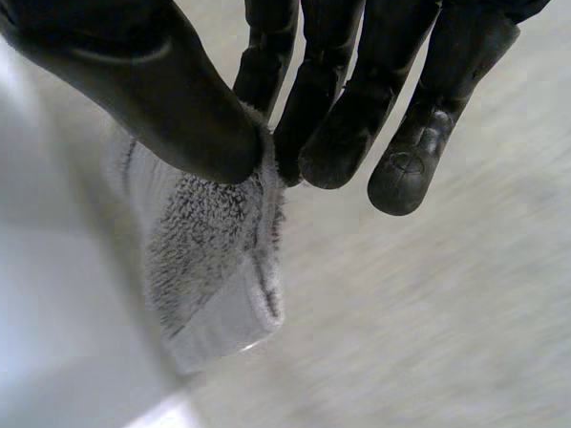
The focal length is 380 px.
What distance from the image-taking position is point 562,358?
442mm

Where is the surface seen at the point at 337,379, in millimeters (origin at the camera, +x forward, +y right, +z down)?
(500, 69, 221)

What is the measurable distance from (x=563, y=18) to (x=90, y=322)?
2.332 feet

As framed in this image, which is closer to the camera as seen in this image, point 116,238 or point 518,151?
point 518,151

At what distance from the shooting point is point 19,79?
0.653 m

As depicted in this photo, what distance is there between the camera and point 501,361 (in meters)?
0.457

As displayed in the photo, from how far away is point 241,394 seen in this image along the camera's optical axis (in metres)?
0.529

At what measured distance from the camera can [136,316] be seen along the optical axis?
0.556m

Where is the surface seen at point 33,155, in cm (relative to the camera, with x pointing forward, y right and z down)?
(56.6, -38.6, -9.0)

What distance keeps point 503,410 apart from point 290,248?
1.071ft

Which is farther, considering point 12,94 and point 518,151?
point 12,94

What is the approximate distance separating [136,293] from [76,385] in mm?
193

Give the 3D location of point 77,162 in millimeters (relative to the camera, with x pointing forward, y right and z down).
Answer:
(636, -356, -88)

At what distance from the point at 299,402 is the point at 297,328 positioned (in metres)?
0.099

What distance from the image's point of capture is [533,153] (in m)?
0.470

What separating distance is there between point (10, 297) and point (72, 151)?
32.5 centimetres

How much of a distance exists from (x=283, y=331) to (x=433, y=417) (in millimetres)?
216

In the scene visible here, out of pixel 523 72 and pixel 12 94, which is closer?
pixel 523 72

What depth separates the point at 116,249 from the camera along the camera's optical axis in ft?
1.971

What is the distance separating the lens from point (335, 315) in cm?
50.8

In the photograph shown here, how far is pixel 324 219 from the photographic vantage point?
525mm
